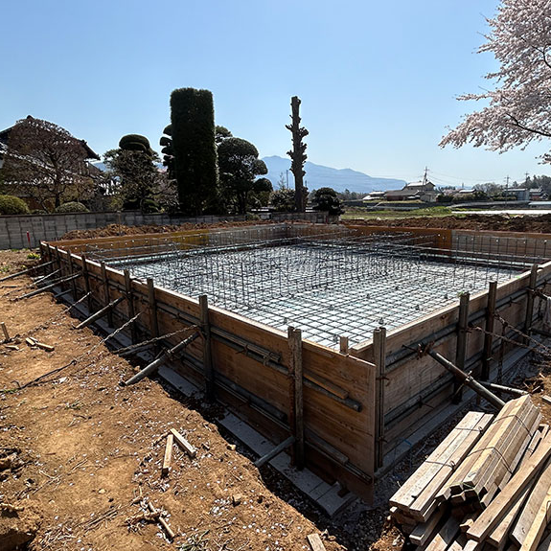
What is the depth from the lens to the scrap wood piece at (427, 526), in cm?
255.7
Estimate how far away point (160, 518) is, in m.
2.859
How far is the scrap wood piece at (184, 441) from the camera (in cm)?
373.4
